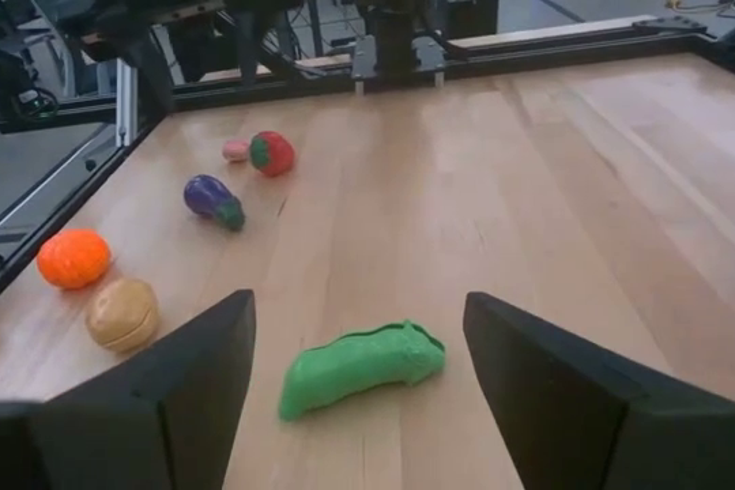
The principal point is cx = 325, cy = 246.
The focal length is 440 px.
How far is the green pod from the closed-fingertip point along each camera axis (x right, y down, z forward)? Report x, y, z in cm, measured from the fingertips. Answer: (2.4, 4.1, 12.4)
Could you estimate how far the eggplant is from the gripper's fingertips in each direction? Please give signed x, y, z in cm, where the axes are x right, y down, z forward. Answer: (-11.0, -5.3, 28.4)
